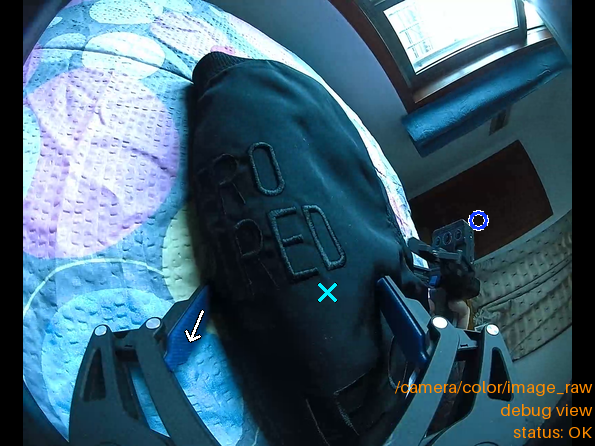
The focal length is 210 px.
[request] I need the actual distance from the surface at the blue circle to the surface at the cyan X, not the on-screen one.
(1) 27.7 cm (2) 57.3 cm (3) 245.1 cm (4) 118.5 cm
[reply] 3
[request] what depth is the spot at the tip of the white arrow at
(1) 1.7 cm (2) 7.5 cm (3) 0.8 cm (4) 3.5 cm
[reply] 2
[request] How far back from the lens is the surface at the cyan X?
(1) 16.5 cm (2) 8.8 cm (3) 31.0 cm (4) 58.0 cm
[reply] 2
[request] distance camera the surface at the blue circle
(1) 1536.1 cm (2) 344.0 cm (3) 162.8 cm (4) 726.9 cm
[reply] 3
